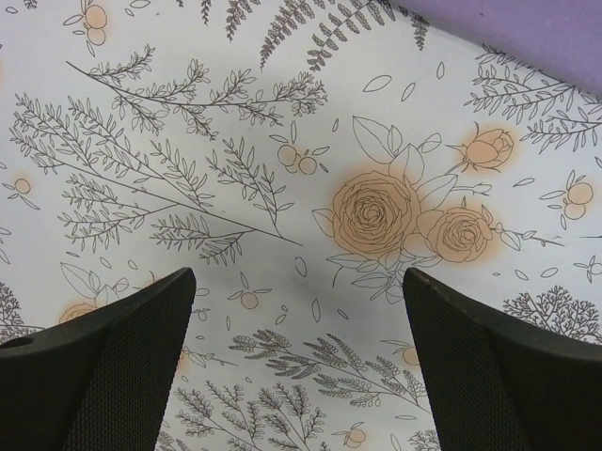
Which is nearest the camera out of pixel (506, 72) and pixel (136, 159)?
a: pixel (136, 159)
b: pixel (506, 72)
b
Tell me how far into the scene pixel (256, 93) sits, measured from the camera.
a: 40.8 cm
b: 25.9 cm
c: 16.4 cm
c
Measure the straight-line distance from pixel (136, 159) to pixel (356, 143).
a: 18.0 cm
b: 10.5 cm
b
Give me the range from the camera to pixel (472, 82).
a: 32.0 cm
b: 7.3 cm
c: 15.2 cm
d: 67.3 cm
c
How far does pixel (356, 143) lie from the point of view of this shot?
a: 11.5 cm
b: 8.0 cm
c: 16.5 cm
c
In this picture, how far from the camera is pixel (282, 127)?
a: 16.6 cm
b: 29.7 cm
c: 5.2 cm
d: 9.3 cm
a
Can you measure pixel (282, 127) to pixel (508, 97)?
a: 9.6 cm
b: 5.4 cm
a
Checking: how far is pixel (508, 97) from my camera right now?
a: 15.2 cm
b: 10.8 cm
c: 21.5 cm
a
